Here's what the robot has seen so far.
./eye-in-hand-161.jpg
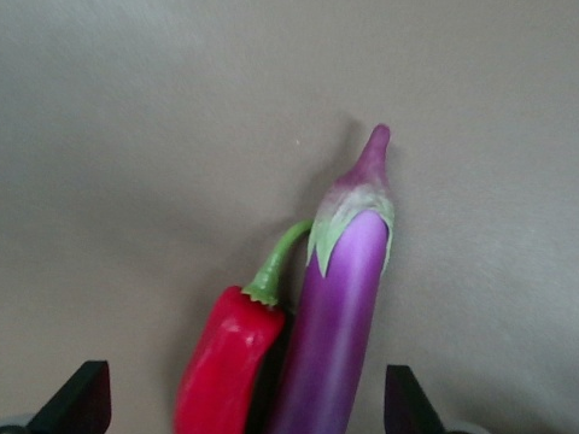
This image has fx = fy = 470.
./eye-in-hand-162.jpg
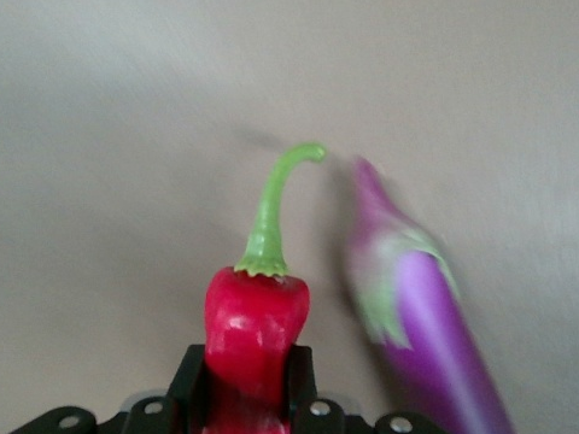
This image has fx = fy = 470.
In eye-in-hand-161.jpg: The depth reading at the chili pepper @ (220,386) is 21.0 cm.
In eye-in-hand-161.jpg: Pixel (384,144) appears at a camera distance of 20.7 cm.
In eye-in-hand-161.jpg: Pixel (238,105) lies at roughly 23.4 cm from the camera.
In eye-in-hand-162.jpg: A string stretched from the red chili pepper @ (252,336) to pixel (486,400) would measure 11.2 cm.
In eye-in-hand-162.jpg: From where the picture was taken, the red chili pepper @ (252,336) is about 13.8 cm away.
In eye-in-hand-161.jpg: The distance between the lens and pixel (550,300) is 24.1 cm.
